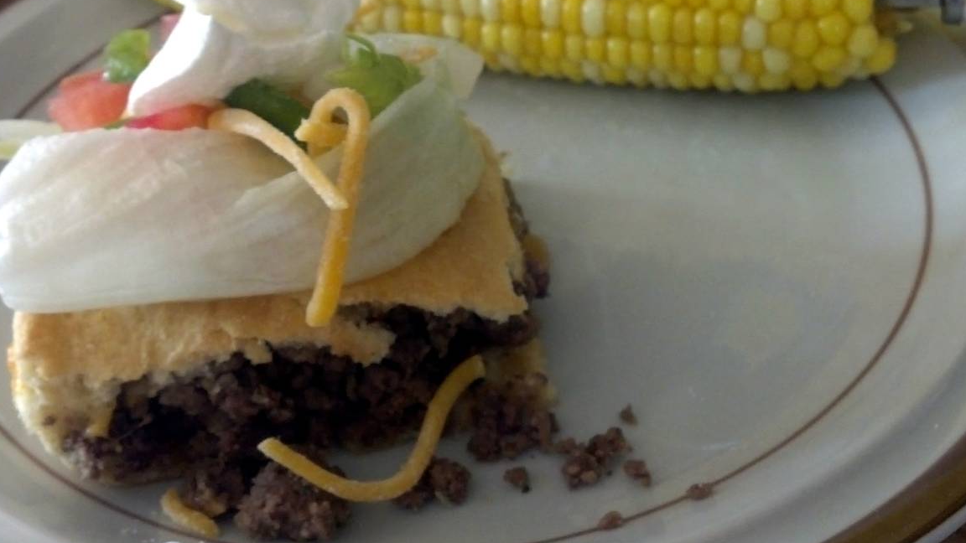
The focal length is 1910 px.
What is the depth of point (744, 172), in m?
0.419
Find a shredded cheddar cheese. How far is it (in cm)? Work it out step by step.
Pixel: (349, 191)
Edges: (326, 323), (351, 90)
Size in the image = sqrt((351 - 326)^2 + (323 - 90)^2) = 234 px
Actual size ≈ 4.2 cm
Depth = focal length * actual size / size in the image = 1910 * 4.2 / 234 = 34.3 cm
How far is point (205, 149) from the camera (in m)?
0.355
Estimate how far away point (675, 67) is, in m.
0.427
